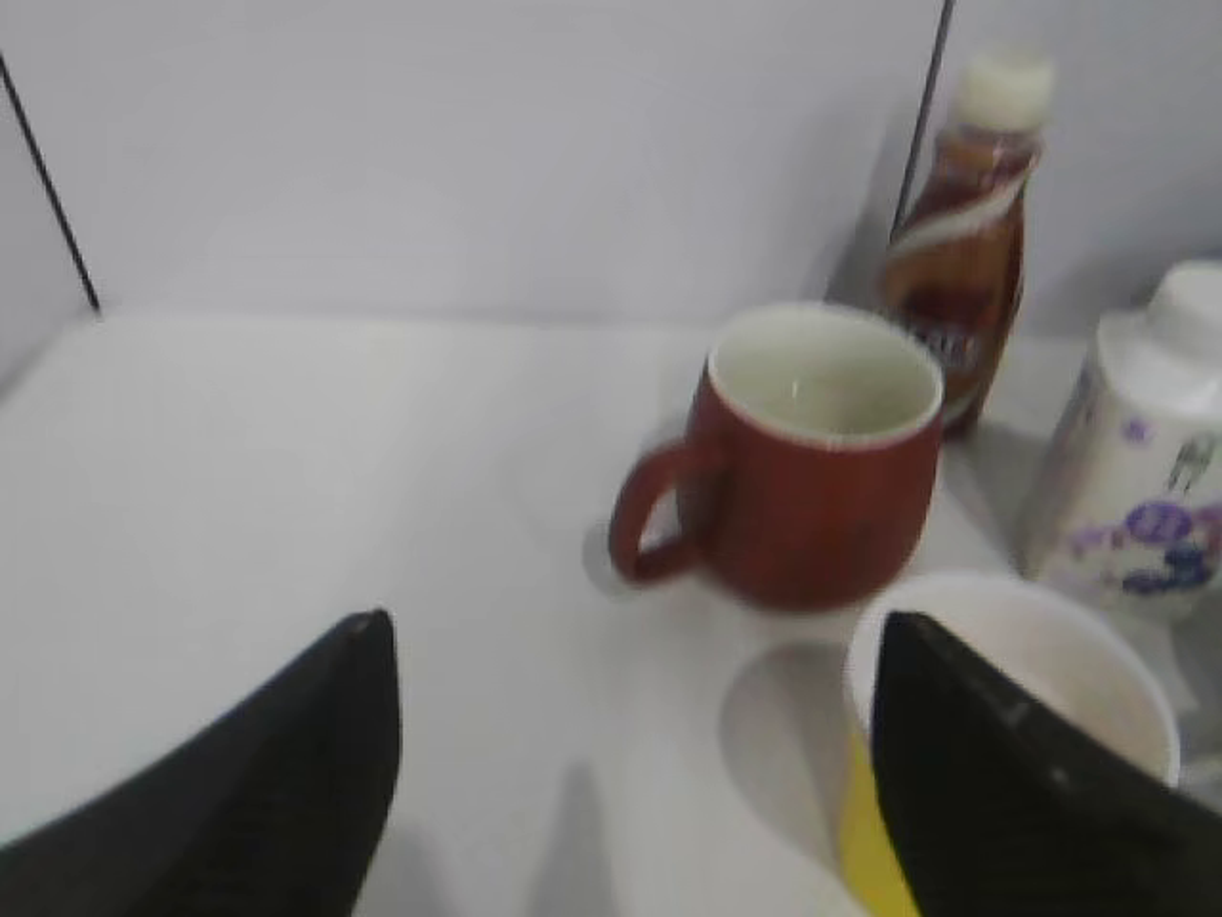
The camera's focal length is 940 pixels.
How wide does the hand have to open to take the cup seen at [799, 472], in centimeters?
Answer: Around 8.2 cm
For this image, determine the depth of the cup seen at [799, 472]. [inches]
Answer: Around 11.4 in
